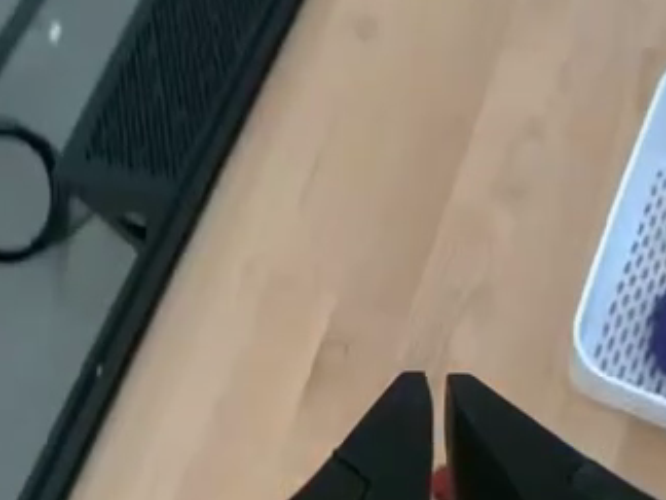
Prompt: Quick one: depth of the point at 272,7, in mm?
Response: 517

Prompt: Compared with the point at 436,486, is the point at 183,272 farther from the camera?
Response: Yep

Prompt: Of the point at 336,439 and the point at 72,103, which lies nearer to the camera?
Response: point at 336,439

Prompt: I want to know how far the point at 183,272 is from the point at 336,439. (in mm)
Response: 155

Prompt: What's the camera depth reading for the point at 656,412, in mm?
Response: 324

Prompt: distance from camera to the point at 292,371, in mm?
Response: 417

